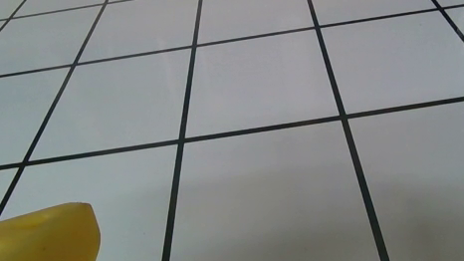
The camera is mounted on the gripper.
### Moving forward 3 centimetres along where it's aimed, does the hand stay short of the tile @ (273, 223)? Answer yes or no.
yes

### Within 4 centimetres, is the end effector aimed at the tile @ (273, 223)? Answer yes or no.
no

